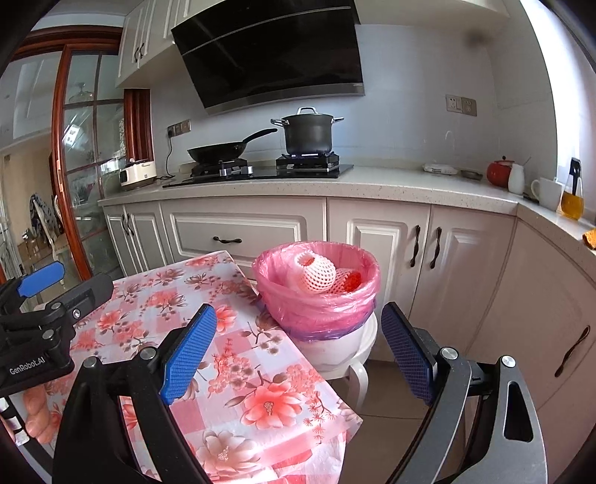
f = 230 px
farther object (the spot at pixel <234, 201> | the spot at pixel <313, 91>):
the spot at pixel <313, 91>
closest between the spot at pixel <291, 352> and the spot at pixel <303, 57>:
the spot at pixel <291, 352>
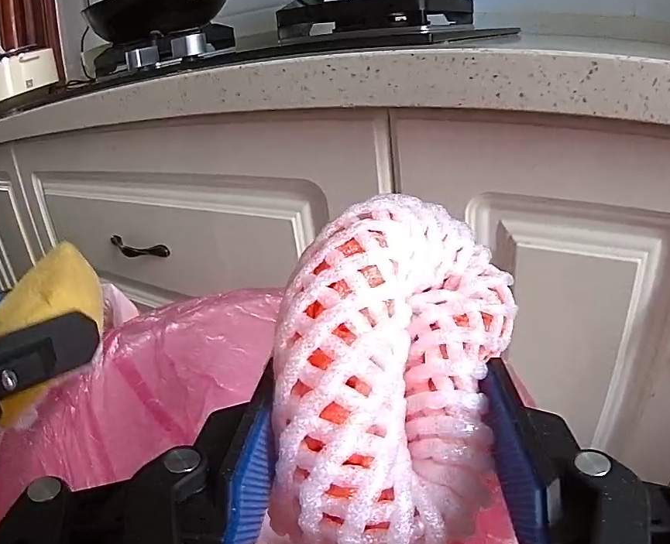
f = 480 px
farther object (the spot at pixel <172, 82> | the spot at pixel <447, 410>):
the spot at pixel <172, 82>
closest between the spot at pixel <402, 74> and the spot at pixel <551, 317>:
the spot at pixel <402, 74>
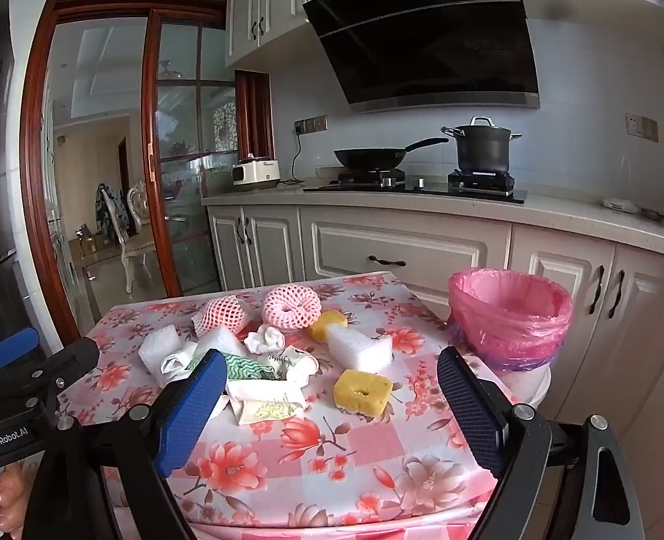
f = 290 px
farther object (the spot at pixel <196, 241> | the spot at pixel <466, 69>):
the spot at pixel <196, 241>
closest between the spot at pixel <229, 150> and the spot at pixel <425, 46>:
the spot at pixel <425, 46>
